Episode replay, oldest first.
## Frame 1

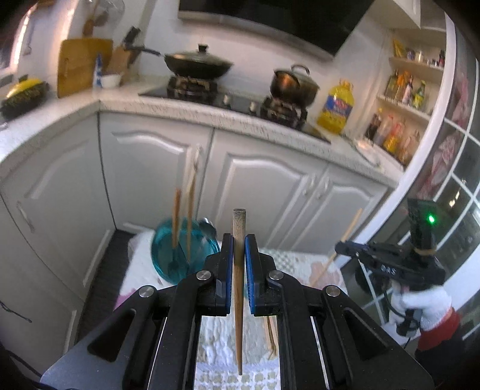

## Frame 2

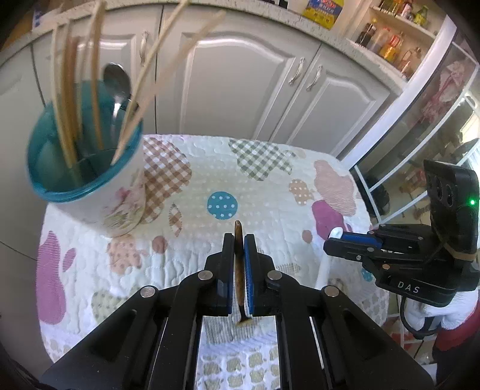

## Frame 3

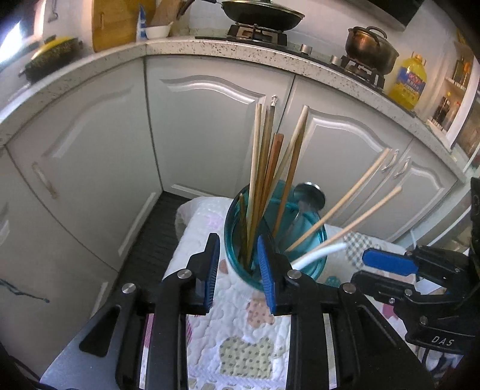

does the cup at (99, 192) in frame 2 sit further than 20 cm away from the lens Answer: no
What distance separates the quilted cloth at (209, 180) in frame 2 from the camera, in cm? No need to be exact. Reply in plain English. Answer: The distance between the camera and the quilted cloth at (209, 180) in frame 2 comes out to 26 cm.
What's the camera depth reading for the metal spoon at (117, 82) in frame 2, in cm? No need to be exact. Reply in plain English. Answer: The metal spoon at (117, 82) in frame 2 has a depth from the camera of 11 cm.
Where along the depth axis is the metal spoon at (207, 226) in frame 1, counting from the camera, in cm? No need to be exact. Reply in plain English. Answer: The z-distance from the camera to the metal spoon at (207, 226) in frame 1 is 32 cm.
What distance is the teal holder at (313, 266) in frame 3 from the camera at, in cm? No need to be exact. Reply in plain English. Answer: Relative to the camera, the teal holder at (313, 266) in frame 3 sits at a depth of 19 cm.
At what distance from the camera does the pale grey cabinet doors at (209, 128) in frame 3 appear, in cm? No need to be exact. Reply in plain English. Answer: By my estimate, the pale grey cabinet doors at (209, 128) in frame 3 is 58 cm from the camera.
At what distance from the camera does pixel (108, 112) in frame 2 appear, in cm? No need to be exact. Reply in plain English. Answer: Pixel (108, 112) in frame 2 is at a depth of 14 cm.
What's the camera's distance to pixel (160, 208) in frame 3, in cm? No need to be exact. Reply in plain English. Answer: Pixel (160, 208) in frame 3 lies at roughly 88 cm from the camera.
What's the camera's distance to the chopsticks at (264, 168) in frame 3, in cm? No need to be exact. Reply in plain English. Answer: The camera sees the chopsticks at (264, 168) in frame 3 at a depth of 19 cm.
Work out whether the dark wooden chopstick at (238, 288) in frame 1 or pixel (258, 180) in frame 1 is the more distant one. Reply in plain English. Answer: Ranking the dark wooden chopstick at (238, 288) in frame 1 and pixel (258, 180) in frame 1 by depth, the farther comes out as pixel (258, 180) in frame 1.
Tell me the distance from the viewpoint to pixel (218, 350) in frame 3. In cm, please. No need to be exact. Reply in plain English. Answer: Pixel (218, 350) in frame 3 lies at roughly 19 cm from the camera.
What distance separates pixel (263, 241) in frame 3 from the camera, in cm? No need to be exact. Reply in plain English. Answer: The camera is separated from pixel (263, 241) in frame 3 by 11 cm.
